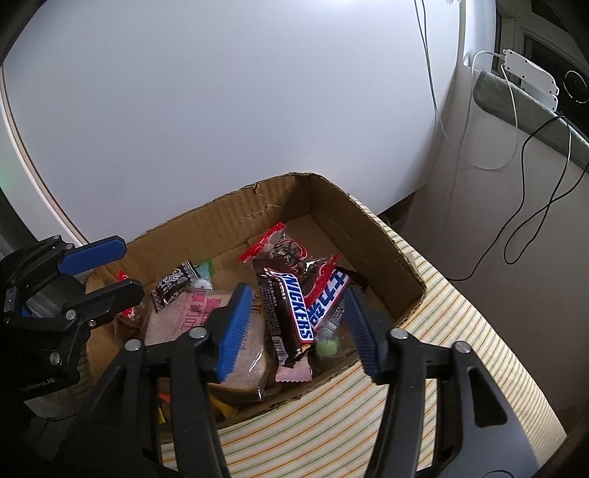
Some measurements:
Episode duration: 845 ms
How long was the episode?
845 ms
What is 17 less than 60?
17 less than 60 is 43.
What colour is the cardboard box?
Brown
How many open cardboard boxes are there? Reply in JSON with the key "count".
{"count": 1}
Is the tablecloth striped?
Yes, the tablecloth has stripes.
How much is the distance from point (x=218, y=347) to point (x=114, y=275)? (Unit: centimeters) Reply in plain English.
Close to 19cm.
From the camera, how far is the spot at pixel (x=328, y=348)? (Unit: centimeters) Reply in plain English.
It's 14cm away.
